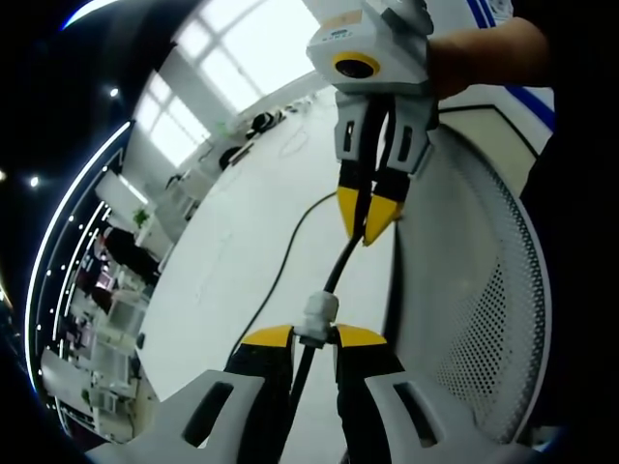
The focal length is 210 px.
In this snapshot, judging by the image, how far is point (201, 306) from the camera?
554mm

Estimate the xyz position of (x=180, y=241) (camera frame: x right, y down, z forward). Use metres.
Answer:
(-0.780, 0.049, 1.020)

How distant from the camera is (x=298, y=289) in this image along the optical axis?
0.414 m

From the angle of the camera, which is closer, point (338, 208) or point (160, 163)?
point (338, 208)

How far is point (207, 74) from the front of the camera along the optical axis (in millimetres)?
1869

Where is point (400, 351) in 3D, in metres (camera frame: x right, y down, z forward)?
(0.131, 0.177, 0.246)

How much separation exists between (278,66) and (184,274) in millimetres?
2325

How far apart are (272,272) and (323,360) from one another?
9.84 inches

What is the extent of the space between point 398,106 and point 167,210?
164.2 centimetres

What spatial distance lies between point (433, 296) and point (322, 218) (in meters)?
0.317

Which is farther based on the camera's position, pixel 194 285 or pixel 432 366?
pixel 194 285

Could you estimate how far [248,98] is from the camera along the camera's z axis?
84.44 inches

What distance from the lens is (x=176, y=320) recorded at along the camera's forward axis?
59.0 cm

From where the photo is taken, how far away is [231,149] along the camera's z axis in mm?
1470

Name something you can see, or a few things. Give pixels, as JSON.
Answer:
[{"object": "black cable", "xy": [339, 264]}]

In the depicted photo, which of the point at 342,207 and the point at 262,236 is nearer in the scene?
the point at 342,207

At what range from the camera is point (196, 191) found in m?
2.913

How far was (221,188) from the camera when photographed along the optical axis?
110.7 centimetres
